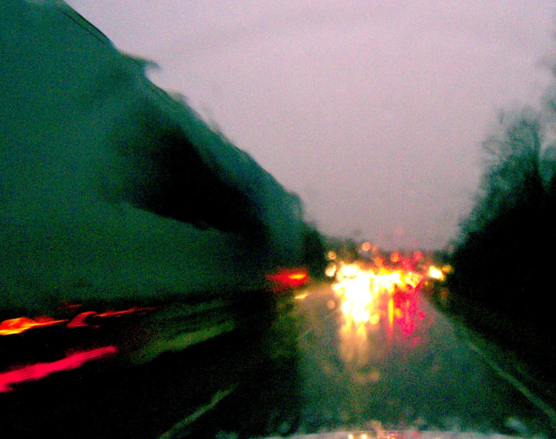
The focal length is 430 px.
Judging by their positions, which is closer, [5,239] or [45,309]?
[5,239]

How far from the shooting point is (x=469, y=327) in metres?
10.6

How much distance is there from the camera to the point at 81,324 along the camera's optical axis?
15.0ft

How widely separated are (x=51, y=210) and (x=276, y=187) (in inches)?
305

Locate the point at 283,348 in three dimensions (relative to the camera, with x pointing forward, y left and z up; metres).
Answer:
(8.70, -0.17, -2.60)

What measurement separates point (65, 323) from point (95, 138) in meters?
1.84

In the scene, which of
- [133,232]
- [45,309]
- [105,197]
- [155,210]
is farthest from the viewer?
[155,210]

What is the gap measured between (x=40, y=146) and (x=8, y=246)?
916 mm

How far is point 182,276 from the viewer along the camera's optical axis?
6.61 metres

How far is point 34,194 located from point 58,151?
49 cm

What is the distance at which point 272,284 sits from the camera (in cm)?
1120

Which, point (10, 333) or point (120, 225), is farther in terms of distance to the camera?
point (120, 225)

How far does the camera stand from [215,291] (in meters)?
7.74

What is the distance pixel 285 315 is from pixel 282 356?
452cm

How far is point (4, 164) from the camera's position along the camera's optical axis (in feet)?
13.2

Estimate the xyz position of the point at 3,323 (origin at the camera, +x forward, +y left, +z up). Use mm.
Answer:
(3842, 2030, -831)

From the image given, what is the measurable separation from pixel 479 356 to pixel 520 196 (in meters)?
21.5

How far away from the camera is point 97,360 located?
5.14m

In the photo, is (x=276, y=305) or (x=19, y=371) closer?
(x=19, y=371)

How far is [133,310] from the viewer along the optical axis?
5.43 metres

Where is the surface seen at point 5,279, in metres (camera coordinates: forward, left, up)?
(3.92, 2.03, -0.50)

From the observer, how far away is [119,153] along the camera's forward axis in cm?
541

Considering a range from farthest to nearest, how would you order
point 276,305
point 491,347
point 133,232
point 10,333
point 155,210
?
point 276,305
point 491,347
point 155,210
point 133,232
point 10,333
